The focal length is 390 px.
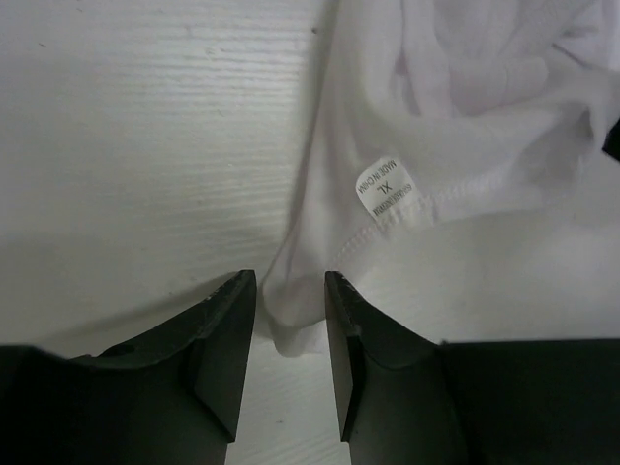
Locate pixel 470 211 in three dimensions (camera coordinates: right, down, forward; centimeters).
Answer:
(6.8, -0.9, 16.5)

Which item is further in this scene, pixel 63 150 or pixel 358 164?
pixel 358 164

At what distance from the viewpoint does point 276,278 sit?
0.519ft

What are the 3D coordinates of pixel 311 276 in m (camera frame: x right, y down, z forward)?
(0.001, 0.018, 0.159)

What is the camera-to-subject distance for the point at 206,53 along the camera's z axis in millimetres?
135

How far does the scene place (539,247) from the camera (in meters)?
0.242

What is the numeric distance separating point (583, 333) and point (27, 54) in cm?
35.3

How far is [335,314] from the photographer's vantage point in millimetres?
114

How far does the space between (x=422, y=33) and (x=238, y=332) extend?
5.77 inches

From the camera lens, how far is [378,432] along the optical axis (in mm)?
65

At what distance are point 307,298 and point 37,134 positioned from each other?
0.110m

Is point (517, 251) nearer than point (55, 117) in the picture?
No

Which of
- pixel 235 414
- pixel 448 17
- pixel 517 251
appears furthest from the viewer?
pixel 517 251

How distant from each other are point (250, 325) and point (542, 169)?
141mm

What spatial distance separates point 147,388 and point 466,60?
190 mm

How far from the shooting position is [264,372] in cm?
16.4

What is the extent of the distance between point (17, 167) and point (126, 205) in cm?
3.2

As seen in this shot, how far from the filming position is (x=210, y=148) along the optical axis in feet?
0.461

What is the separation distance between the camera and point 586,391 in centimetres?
3.2

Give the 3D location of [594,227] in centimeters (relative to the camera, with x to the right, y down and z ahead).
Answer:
(19.6, -0.4, 26.8)

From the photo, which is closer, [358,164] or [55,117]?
[55,117]

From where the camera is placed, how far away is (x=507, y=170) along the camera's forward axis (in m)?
0.164

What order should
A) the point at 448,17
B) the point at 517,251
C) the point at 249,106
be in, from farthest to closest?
1. the point at 517,251
2. the point at 448,17
3. the point at 249,106
